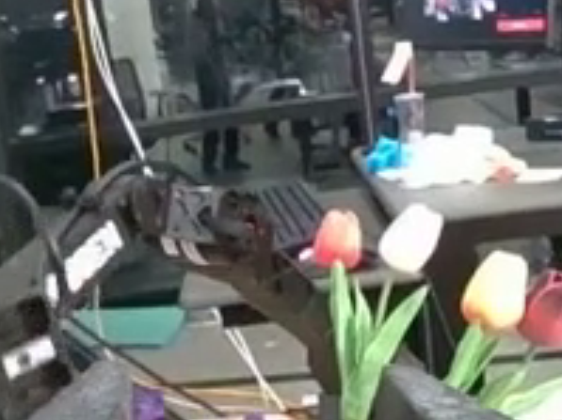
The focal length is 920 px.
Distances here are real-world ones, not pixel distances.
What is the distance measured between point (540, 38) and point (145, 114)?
259.4cm

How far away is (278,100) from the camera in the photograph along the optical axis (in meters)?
3.716

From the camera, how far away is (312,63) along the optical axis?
3687 millimetres

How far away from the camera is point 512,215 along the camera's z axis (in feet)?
4.257

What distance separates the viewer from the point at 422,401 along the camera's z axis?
3.69 inches

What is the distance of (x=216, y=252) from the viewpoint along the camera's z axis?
2.083 feet

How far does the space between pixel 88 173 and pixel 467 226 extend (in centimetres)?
271.6

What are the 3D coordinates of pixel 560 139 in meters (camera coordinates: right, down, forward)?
(0.491, -0.124, 1.696)

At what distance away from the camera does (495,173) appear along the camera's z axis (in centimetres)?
145.7

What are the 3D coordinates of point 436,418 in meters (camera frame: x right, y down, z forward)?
(0.015, 0.020, 0.089)

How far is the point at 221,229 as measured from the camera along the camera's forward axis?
24.75 inches

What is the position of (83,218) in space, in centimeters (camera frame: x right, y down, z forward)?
(-12.7, 0.6, 57.5)

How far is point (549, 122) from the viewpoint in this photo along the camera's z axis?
1702 mm

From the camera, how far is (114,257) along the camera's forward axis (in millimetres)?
572
